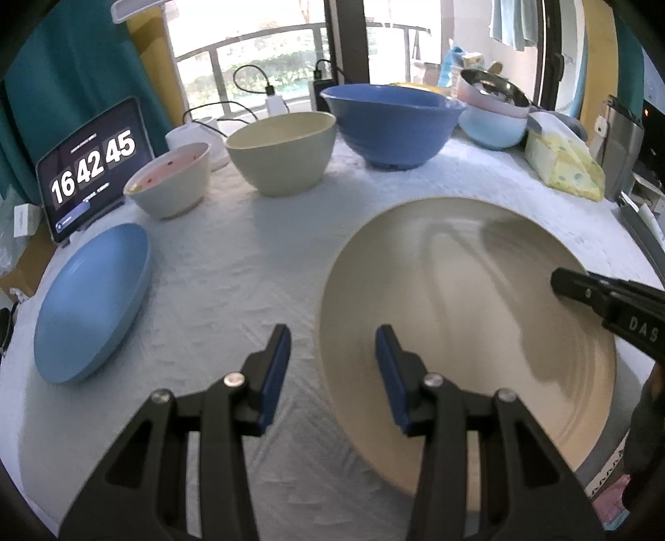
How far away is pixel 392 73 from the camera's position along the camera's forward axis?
5.560 feet

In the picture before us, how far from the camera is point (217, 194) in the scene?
0.912 feet

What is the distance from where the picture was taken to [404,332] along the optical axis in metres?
0.137

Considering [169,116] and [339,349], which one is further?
[169,116]

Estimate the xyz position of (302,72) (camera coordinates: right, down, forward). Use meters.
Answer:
(-0.207, -1.482, 1.500)

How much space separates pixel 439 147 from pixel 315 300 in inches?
8.29

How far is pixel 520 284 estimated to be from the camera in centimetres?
14.5

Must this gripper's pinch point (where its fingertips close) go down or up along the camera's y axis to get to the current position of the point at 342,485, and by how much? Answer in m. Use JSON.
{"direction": "down", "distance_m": 0.070}

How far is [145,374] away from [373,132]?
0.915 ft

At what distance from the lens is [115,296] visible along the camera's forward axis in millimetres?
178

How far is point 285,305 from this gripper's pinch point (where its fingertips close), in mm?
47

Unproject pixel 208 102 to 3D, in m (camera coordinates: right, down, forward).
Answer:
(-0.894, -1.216, 1.414)

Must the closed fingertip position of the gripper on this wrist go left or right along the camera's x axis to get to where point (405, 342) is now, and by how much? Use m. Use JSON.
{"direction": "right", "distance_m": 0.042}

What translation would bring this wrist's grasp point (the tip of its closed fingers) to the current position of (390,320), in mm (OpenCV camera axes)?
(34, -5, 11)

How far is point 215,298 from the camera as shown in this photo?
17.4 cm

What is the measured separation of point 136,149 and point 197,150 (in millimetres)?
153

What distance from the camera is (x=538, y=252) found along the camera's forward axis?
0.144 m

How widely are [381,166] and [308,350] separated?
22.7 centimetres

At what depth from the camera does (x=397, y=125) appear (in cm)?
20.2

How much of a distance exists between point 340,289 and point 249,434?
0.085 metres

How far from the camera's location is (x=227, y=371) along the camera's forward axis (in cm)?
13.6

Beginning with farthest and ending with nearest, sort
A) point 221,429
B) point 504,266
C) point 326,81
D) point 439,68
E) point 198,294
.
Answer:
1. point 439,68
2. point 326,81
3. point 198,294
4. point 504,266
5. point 221,429

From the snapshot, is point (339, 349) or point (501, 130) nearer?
point (339, 349)

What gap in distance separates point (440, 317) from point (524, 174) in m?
0.273

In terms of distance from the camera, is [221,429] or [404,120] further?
[404,120]

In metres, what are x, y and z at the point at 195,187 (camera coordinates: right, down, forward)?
(-0.148, -0.090, 0.243)

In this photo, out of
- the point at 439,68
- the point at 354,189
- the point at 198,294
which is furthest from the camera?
the point at 439,68
